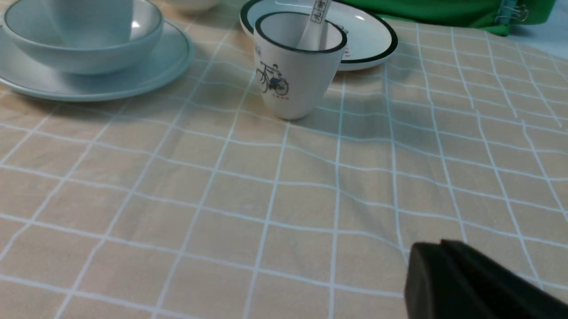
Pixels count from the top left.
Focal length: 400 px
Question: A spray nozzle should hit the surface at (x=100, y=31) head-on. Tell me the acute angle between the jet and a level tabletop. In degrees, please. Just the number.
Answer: 5

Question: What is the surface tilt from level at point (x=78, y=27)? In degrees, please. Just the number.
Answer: 82

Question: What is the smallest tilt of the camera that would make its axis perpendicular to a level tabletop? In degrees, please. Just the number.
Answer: 49

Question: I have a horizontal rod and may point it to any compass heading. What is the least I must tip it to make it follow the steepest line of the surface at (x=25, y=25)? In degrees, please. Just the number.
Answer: 53

